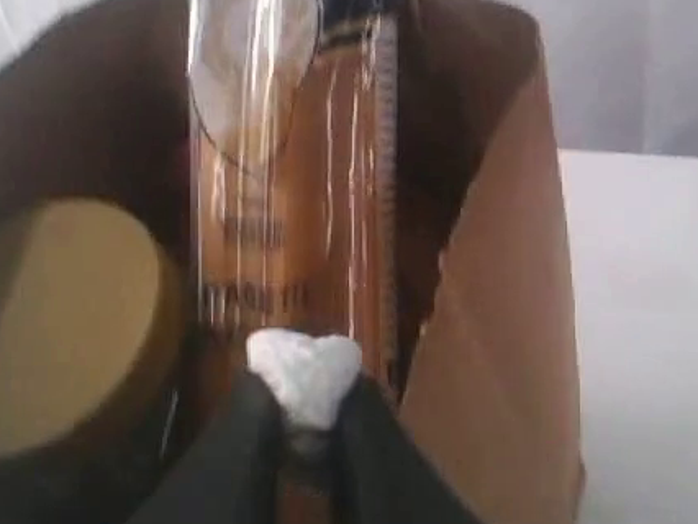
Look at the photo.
Operator: So which is further, point (x=598, y=266) or the long spaghetti packet at pixel (x=279, y=162)?
Robot: point (x=598, y=266)
Operator: In this image, which is closer: point (x=633, y=290) or point (x=435, y=38)?
Robot: point (x=435, y=38)
Operator: Estimate the camera's range to point (x=674, y=523). (Unit: millimeters) Number only.
Robot: 411
Operator: By how much does the camera's distance to point (x=630, y=112) exceed its distance to point (x=331, y=54), in millimeters? Number only.
Robot: 392
Operator: Please tell me the depth of point (x=616, y=474) as seen from the camera. (Unit: millimeters) Number only.
Robot: 431
Operator: Straight-line distance, the long spaghetti packet at pixel (x=279, y=162) to point (x=633, y=290), in millimeters? Number only.
Robot: 304
